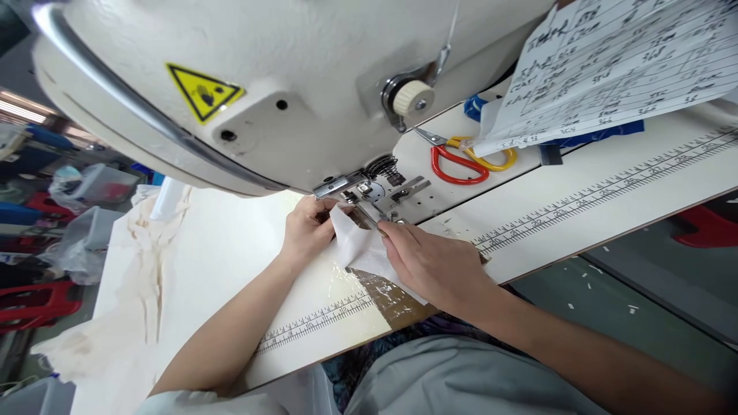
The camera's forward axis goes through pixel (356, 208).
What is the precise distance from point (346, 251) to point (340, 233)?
32 mm

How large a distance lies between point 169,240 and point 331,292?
38.1 cm

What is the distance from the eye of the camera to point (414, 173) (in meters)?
0.28

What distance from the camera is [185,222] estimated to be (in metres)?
0.38

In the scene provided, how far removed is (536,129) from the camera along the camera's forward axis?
157 millimetres

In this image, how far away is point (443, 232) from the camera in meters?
0.22

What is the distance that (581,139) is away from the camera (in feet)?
0.66

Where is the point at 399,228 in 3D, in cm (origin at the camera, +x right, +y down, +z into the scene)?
(4.3, 2.7, 18.3)

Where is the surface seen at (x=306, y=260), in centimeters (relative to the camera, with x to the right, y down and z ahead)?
(-6.2, 8.5, 22.2)

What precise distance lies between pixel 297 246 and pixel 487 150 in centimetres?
24.8

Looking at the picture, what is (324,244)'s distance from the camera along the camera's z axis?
0.747 ft

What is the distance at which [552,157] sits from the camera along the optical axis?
0.21m

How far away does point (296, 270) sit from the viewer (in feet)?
0.73

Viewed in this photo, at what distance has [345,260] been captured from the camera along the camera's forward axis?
0.763 feet

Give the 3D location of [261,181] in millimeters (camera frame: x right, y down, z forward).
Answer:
(-52, -19, 100)

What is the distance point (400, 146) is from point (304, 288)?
12.40 inches

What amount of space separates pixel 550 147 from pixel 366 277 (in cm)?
30.8

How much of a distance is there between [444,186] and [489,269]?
139mm
